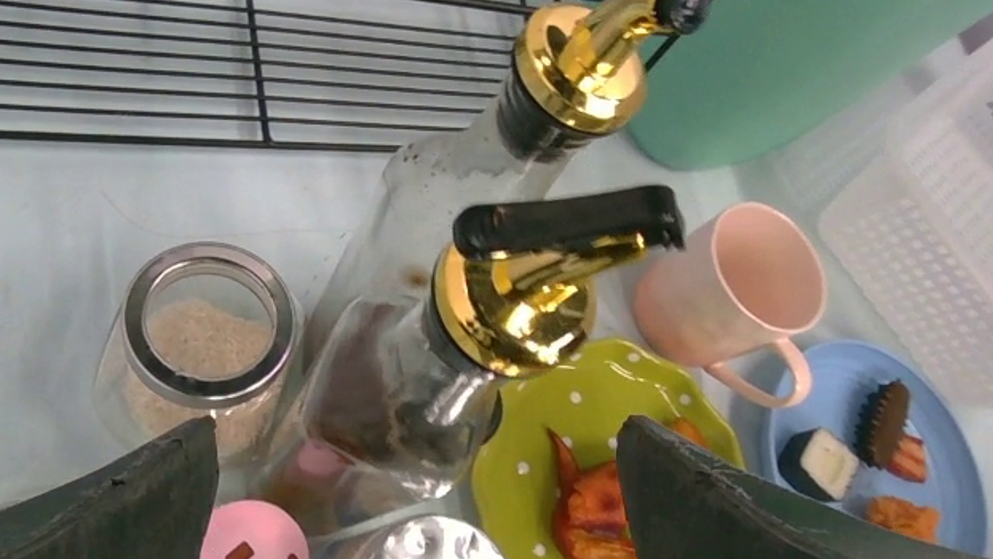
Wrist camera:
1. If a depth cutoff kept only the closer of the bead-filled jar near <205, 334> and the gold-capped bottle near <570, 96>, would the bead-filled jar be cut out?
yes
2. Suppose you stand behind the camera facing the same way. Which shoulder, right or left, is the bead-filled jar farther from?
right
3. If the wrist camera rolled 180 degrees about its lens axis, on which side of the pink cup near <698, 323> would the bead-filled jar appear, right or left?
right
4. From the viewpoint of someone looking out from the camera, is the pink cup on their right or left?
right
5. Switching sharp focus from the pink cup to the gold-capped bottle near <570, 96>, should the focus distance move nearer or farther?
nearer
